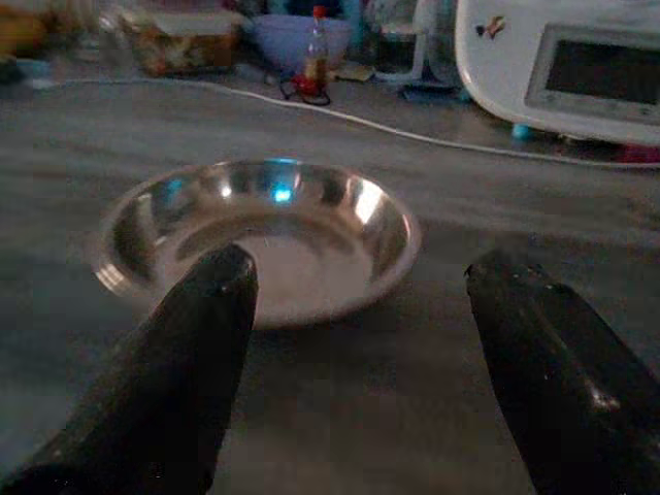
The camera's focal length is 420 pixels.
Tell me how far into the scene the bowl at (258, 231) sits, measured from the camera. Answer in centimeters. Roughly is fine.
23 cm.
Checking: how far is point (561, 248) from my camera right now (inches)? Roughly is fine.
9 in.
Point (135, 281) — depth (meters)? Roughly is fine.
0.15 m.
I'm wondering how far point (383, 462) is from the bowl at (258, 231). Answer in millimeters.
137 mm.
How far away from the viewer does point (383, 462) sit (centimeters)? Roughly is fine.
12 cm.
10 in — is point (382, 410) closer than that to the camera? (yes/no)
Yes.
